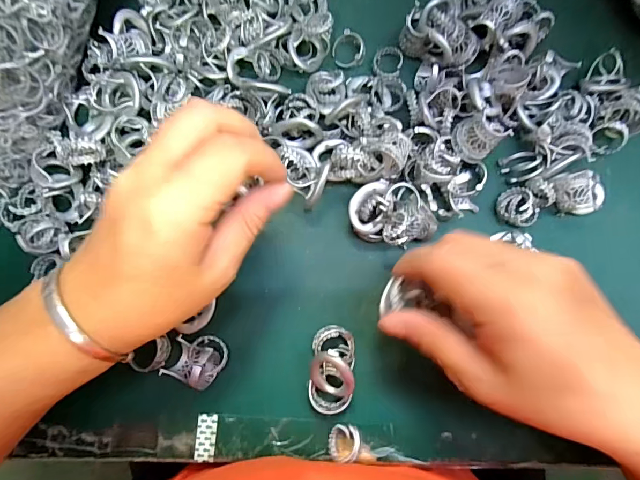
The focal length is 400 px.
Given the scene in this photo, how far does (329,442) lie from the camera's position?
10.08 inches

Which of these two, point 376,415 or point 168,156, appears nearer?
point 168,156

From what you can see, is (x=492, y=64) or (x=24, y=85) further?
(x=492, y=64)

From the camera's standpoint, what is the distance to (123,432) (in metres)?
0.260

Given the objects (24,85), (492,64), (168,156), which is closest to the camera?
(168,156)

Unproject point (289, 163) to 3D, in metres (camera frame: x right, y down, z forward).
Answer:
(-0.020, -0.050, 0.264)

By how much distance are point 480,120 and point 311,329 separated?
0.583 feet

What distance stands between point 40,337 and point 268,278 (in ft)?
0.447

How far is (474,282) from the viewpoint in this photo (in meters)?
0.174

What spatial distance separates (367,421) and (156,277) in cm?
17.1

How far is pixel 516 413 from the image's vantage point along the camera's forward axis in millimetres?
180

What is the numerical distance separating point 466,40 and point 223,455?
327mm

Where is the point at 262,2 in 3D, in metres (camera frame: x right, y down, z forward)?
(-0.041, -0.171, 0.291)

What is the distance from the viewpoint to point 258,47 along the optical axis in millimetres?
282

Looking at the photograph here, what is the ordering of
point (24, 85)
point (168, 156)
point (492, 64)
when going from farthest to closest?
point (492, 64), point (24, 85), point (168, 156)

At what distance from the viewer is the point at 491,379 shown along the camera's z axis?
0.180 m

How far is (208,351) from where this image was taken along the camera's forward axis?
25.2 centimetres

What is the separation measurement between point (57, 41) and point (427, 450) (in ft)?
1.145

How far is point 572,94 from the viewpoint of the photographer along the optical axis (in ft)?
0.931

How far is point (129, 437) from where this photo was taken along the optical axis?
0.854 feet

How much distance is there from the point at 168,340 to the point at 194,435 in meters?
0.063

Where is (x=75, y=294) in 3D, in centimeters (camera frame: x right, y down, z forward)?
(-10.4, 2.3, 17.2)
